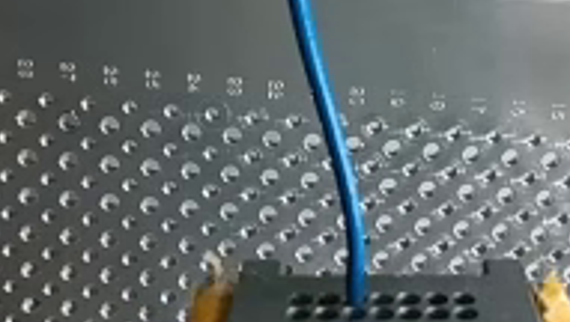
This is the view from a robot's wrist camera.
lens-to-pixel x=282, y=234 distance (mm): 461
camera-to-pixel x=150, y=293 distance (mm): 476
Euclidean pixel x=568, y=183–pixel x=150, y=293 (mm): 223
